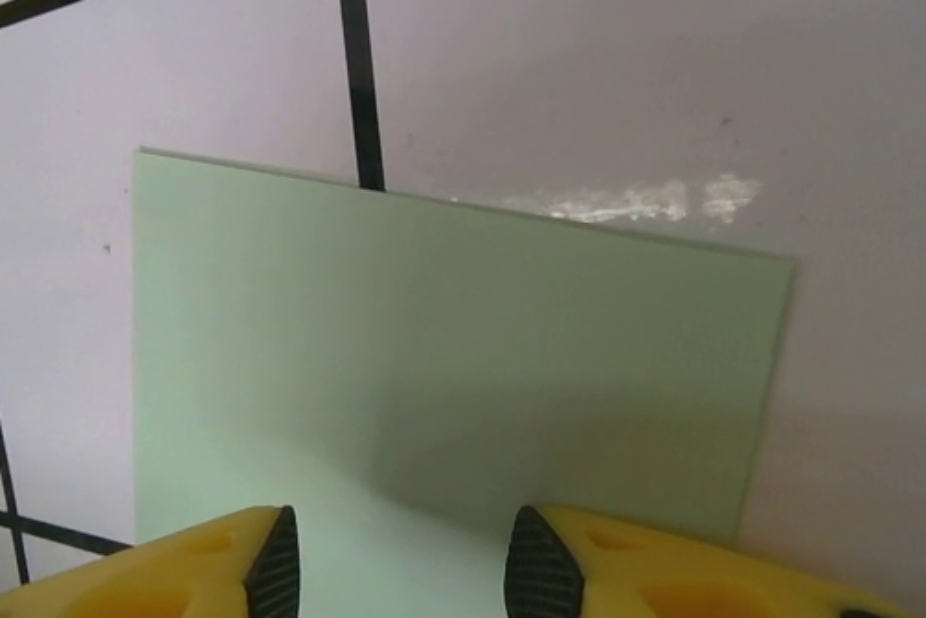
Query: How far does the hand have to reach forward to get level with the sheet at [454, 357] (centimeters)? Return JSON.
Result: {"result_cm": 1}
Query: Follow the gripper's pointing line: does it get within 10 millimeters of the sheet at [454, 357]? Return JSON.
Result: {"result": false}
